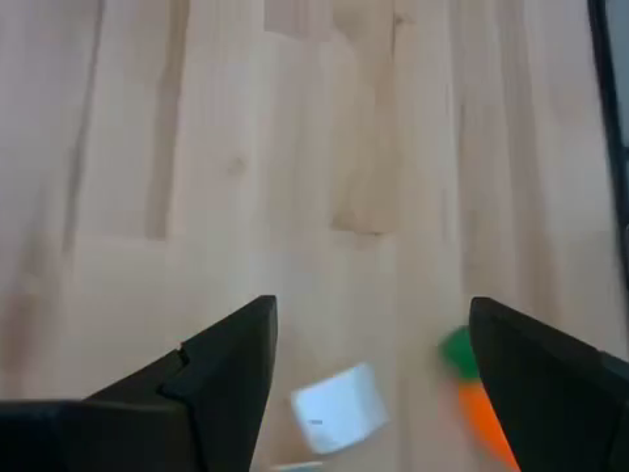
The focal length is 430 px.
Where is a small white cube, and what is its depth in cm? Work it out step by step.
Position in the image: (340, 403)
Endpoints: (299, 428), (379, 395)
Span in pixels = √((379 - 299)² + (428 - 395)²) = 87 px
Physical span ≈ 5.6 cm
Distance from the camera = focal length · physical span / span in pixels = 430 · 5.6 / 87 = 27.7 cm
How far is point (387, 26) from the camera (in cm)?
37.5
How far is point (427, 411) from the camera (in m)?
0.29
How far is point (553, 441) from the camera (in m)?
0.07
